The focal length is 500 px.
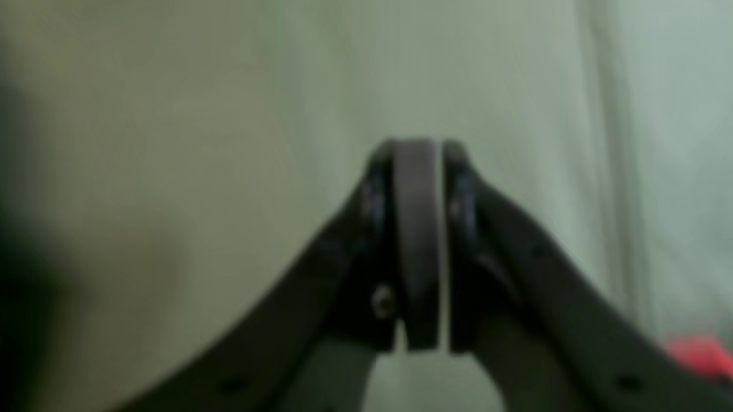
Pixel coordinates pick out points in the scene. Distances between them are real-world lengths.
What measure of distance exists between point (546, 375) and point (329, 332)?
3.1 cm

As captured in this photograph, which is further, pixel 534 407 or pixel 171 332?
pixel 171 332

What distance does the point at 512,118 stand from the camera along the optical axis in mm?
226

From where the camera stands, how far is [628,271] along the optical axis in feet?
0.73

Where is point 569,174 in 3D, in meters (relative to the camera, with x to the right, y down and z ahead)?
(0.096, -0.015, 0.225)

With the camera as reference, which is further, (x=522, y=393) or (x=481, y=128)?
(x=481, y=128)

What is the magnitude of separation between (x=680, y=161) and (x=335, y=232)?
20.7cm

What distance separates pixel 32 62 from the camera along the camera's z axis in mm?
228

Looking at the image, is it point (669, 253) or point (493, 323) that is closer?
point (493, 323)

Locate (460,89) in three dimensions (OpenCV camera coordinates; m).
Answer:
(0.044, -0.054, 0.226)

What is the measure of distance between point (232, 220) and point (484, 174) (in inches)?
4.47

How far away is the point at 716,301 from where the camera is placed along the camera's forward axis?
0.727 feet

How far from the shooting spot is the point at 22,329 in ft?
0.75

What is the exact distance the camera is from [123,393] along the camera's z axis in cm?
22.9

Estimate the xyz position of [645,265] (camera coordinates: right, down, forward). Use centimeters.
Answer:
(13.3, 2.8, 22.3)

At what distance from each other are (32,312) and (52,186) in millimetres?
53

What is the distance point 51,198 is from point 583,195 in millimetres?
231

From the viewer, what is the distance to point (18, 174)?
22.8cm

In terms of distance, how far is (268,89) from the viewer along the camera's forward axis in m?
0.23

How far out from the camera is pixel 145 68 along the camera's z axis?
0.23 meters

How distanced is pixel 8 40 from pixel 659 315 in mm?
310
